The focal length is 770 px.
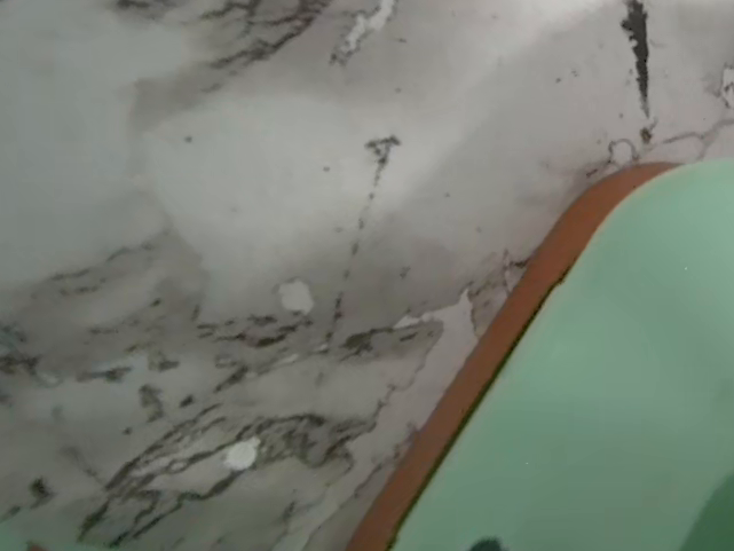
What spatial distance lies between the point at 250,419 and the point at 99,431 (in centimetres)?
1.9

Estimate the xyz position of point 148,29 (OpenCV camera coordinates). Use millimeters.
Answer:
(-28, -32, 121)

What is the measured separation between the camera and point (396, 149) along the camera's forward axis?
127 mm

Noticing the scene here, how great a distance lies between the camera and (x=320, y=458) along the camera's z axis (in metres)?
0.136

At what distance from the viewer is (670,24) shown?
0.127 m

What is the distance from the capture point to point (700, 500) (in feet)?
0.317

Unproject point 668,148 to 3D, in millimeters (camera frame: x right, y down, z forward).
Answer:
(53, -20, 131)

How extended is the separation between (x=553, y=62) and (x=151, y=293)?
6.7cm

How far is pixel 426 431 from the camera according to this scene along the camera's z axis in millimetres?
134

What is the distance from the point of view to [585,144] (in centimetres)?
12.9

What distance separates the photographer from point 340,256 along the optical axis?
0.426ft

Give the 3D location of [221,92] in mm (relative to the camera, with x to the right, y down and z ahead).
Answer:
(-19, -25, 124)

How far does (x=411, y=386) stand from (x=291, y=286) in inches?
0.96

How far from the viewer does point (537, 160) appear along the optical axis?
129 millimetres

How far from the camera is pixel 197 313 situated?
130 millimetres

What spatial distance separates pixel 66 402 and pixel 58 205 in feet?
0.083

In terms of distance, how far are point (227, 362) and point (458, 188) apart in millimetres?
41

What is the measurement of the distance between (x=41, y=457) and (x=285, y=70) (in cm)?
5.8
